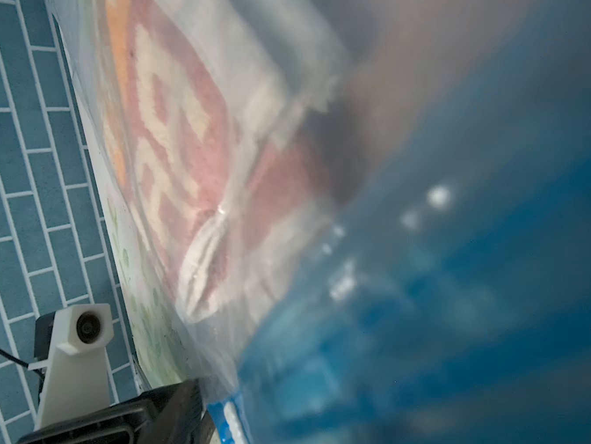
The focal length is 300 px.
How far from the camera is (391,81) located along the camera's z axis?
0.196ft

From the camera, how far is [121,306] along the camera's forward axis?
54.7 centimetres

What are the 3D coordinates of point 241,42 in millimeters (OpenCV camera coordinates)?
(-13, -40, 69)

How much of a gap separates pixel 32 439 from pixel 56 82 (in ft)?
1.769

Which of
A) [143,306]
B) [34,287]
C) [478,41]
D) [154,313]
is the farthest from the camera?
[34,287]

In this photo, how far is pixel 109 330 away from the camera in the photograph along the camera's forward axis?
8.23 inches

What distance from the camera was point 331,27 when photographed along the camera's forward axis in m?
0.061

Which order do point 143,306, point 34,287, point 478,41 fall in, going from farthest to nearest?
point 34,287 > point 143,306 > point 478,41

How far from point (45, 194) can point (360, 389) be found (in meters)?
0.578

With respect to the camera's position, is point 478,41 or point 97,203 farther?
point 97,203

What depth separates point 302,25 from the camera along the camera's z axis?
0.062 metres

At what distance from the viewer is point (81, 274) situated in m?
0.502

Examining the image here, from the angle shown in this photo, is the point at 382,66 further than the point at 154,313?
No

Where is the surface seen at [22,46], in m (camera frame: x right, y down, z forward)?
(-0.438, -0.262, 0.425)

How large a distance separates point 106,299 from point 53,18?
46.5cm

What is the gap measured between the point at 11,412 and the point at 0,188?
13.36 inches

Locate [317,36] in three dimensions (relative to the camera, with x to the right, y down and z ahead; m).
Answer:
(0.004, -0.036, 0.062)

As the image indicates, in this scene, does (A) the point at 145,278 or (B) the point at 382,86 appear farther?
(A) the point at 145,278

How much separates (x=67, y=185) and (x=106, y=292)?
197mm

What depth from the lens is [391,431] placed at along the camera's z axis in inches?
3.46

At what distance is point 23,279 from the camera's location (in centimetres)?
44.1

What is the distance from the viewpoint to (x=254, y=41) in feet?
0.219

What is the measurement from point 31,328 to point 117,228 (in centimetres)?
25.6
